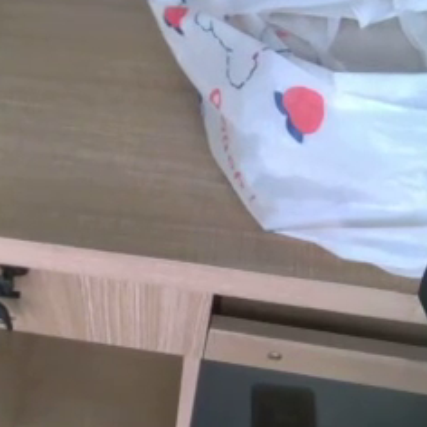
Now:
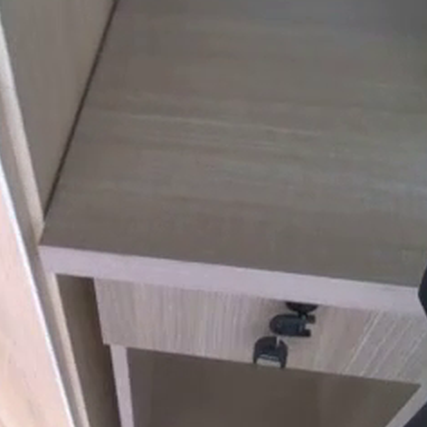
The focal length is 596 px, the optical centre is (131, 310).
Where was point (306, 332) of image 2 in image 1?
[15, 293]
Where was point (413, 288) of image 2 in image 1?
[77, 247]
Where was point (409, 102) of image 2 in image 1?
[144, 80]
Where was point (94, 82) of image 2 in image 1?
out of view
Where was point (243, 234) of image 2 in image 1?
out of view
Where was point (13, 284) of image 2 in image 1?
out of view
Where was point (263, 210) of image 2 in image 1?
out of view
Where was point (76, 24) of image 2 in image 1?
out of view
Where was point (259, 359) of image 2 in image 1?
out of view
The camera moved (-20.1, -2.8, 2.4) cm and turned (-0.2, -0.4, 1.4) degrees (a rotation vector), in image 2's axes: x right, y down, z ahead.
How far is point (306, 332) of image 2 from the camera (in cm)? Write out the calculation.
Same point in image 1: (15, 293)
Lens distortion: small
Without the rotation = (15, 293) rotated by (0.2, 0.4, -1.4) degrees = (19, 294)
Parallax in x = 19 - 306 = -287 px
Pixels from centre = 19 - 131 = -112 px
Depth = (focal length × move right - pixels from centre × move ahead) / parallax = (596 × (-20.1) - (-112) × 2.4) / (-287) = (-11979.6 - (-268.8)) / (-287) = -11710.8 / (-287) = 40.8 cm
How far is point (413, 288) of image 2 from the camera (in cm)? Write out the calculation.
Same point in image 1: (77, 247)
Lens distortion: small
Without the rotation = (77, 247) rotated by (0.2, 0.4, -1.4) degrees = (80, 246)
Parallax in x = 80 - 413 = -333 px
Pixels from centre = 80 - 131 = -51 px
Depth = (focal length × move right - pixels from centre × move ahead) / parallax = (596 × (-20.1) - (-51) × 2.4) / (-333) = (-11979.6 - (-122.4)) / (-333) = -11857.2 / (-333) = 35.6 cm
